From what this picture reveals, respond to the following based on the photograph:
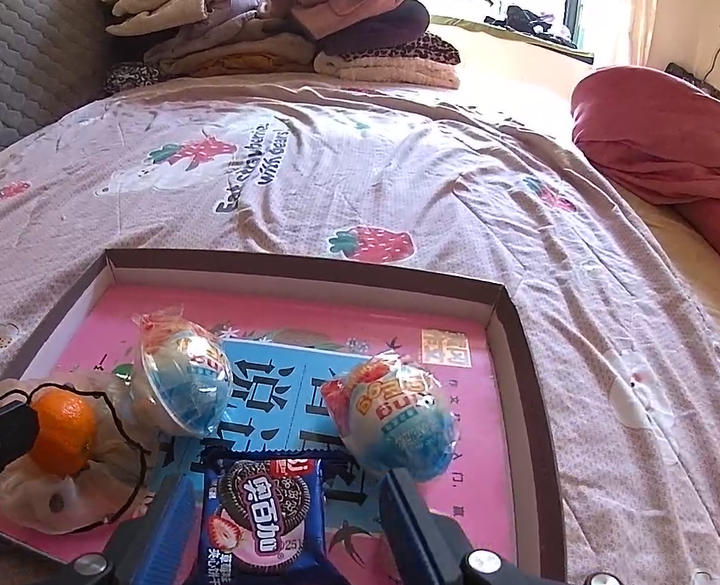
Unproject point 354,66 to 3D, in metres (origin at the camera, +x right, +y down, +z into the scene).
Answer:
(0.007, -0.585, 0.999)

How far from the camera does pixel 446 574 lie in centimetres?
6.7

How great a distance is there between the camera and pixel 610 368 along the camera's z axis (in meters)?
0.273

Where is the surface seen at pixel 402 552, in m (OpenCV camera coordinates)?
(0.012, 0.059, 0.086)

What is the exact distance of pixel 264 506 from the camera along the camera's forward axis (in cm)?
15.4

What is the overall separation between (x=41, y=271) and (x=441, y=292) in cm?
33.8

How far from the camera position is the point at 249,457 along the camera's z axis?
0.173 metres

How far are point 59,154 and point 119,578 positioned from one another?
68.3 cm

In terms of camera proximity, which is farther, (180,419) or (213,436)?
(213,436)

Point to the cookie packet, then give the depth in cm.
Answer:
[264,520], 14.9 cm

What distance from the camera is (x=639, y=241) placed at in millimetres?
416

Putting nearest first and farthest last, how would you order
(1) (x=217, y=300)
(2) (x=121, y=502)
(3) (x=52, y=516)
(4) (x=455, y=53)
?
(3) (x=52, y=516), (2) (x=121, y=502), (1) (x=217, y=300), (4) (x=455, y=53)

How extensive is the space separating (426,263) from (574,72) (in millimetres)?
2781

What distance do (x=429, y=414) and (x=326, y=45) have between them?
3.526 ft

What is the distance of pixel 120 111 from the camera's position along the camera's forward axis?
684mm

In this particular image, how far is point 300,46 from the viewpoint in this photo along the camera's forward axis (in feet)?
3.395

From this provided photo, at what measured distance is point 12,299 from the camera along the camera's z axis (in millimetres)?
275

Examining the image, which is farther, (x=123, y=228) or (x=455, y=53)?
(x=455, y=53)
